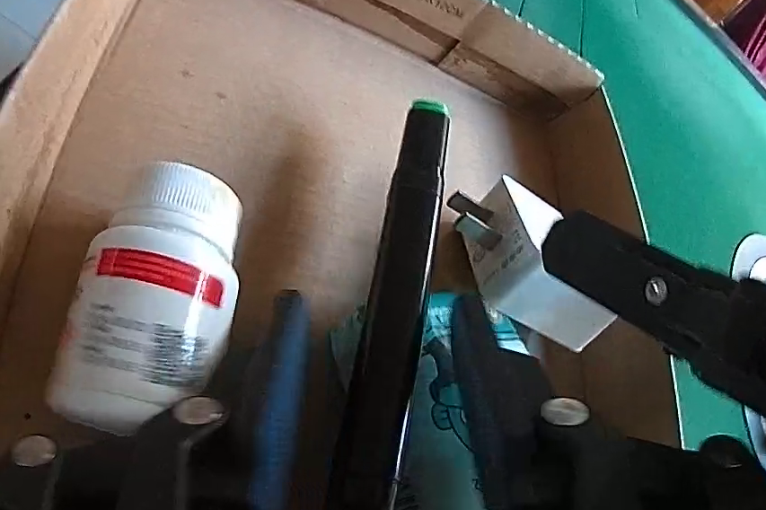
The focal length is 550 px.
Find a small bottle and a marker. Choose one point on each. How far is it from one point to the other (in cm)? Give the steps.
Small bottle: at (150, 319), depth ≈ 9.4 cm
Marker: at (365, 472), depth ≈ 9.6 cm
Gap across the image ≈ 5.0 cm
Depth gap = 9.6 - 9.4 = 0.2 cm
Straight-line distance = √(gap across the image² + depth gap²) = √(5.0² + 0.2²) = 5.0 cm
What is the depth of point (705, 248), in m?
0.292
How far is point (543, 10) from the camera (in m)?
0.338
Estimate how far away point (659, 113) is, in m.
0.350
